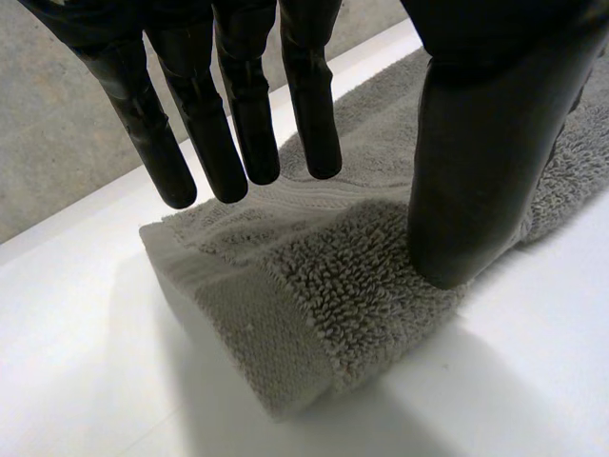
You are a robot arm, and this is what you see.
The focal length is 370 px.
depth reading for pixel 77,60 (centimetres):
53.1
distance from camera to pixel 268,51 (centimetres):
66.2
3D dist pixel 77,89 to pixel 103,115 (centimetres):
4.6
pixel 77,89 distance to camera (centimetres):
54.0
